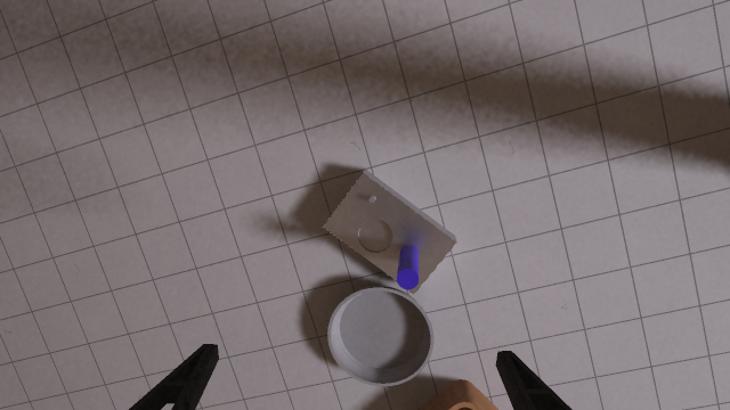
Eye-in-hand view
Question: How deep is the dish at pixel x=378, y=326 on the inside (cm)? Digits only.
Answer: 1.3

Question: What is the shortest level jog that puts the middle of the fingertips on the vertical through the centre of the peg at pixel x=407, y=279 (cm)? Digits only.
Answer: 1.8

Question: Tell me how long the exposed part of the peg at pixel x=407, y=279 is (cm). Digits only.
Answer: 5.2

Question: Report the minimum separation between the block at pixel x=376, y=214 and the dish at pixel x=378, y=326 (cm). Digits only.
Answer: 0.4

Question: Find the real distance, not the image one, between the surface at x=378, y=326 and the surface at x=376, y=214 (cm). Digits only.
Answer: 9.5

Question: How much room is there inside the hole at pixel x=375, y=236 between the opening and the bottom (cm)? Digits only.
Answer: 0.4

